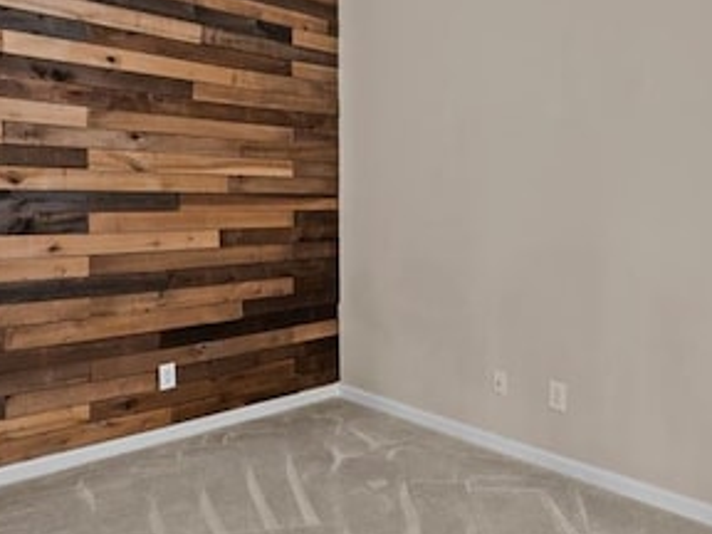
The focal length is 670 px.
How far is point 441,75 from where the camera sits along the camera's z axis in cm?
356

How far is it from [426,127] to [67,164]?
186cm

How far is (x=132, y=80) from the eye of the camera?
128 inches

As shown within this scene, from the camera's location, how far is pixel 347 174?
422 cm

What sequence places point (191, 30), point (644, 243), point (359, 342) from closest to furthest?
1. point (644, 243)
2. point (191, 30)
3. point (359, 342)

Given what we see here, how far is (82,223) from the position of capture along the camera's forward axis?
315 centimetres

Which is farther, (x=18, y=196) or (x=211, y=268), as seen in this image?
(x=211, y=268)

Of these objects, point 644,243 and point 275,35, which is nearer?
point 644,243

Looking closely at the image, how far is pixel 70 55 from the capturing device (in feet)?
9.97

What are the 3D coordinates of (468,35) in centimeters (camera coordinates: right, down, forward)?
(58, -121, 340)

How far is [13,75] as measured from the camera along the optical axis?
2.88 m

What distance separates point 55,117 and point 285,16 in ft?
5.00

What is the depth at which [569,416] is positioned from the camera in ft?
10.3

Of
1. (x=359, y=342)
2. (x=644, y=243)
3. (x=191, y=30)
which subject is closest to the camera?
(x=644, y=243)

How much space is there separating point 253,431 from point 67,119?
1.88 m

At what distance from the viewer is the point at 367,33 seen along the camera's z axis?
3981 millimetres

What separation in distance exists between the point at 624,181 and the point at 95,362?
2570 mm

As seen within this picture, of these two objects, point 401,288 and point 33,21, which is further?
point 401,288

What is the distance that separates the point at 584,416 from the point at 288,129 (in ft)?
7.35

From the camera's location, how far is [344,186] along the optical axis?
13.9 ft

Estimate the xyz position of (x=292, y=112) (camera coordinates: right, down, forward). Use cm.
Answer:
(-38, -94, 398)

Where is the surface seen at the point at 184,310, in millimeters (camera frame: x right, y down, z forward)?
(-916, 216, 3591)

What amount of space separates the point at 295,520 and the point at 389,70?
246 cm
